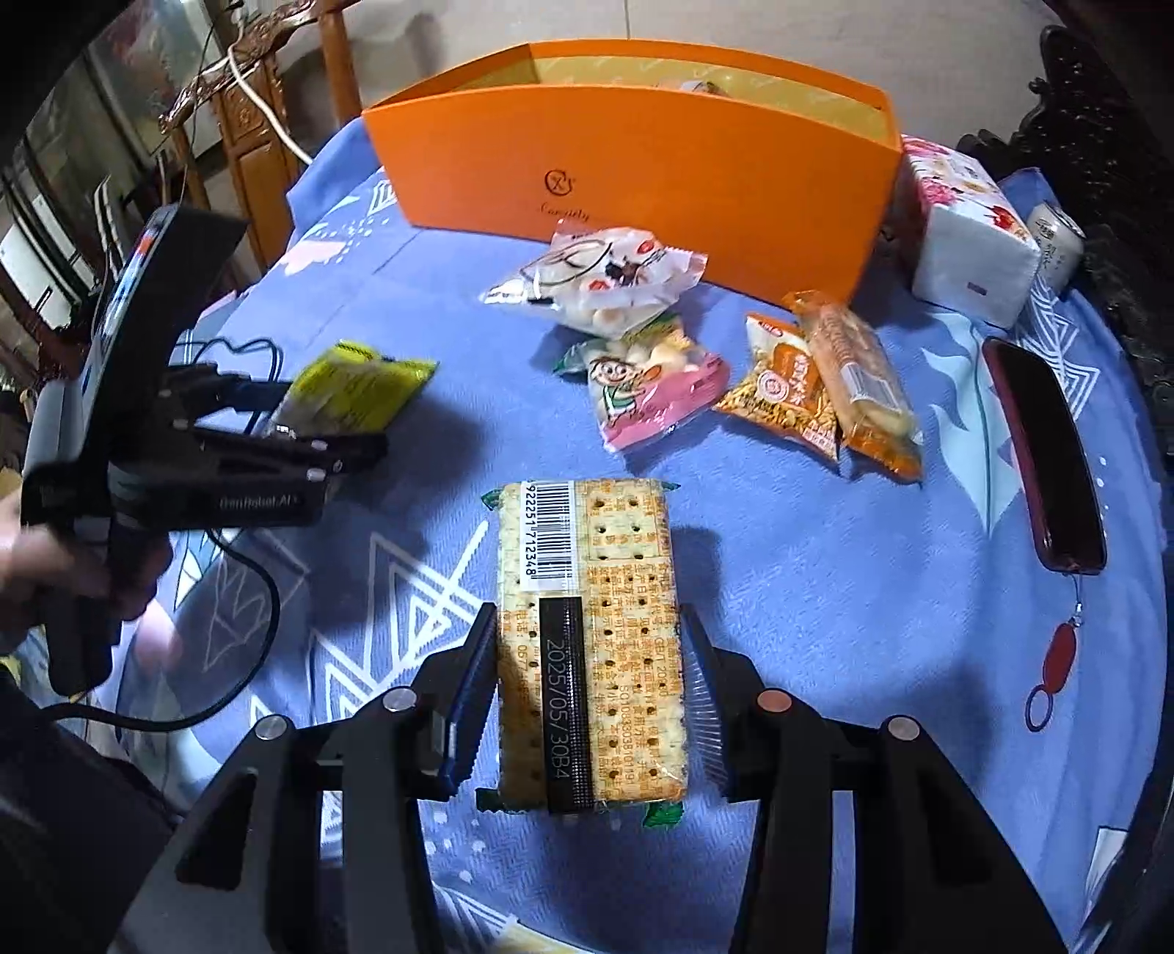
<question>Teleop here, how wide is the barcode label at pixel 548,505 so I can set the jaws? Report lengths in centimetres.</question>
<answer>I'd estimate 1.5 centimetres.</answer>
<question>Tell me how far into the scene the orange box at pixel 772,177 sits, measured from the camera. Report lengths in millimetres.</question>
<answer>Maybe 156 millimetres.</answer>
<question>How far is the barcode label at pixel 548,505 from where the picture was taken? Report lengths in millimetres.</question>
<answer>The barcode label at pixel 548,505 sits about 125 millimetres away.</answer>
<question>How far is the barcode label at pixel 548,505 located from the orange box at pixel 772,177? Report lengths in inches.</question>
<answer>Around 7.1 inches, point to point.</answer>
